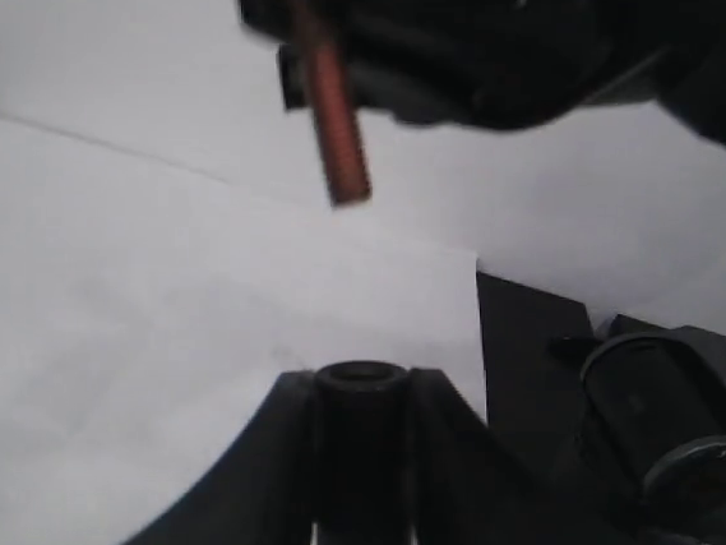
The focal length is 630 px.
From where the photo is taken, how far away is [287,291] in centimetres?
60.0

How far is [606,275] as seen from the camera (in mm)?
692

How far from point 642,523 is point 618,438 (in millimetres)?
59

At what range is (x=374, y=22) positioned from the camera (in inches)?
5.56

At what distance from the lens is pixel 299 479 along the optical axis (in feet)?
0.304

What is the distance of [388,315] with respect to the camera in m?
0.608

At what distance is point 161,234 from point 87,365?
0.182 m

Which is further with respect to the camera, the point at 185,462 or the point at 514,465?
the point at 185,462

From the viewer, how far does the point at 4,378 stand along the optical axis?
44.6 centimetres

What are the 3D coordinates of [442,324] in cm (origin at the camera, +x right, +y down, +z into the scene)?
(7.7, 5.1, 61.8)

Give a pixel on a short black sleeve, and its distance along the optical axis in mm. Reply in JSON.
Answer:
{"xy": [361, 474], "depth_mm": 108}

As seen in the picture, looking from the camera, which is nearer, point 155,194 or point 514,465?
point 514,465

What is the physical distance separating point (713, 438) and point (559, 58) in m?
0.292

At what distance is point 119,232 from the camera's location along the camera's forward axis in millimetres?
606

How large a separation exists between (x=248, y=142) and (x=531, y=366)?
36.5 cm

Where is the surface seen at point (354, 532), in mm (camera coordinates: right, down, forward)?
(-2, 43, 108)

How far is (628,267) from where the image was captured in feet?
2.237

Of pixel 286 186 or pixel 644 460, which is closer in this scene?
pixel 644 460
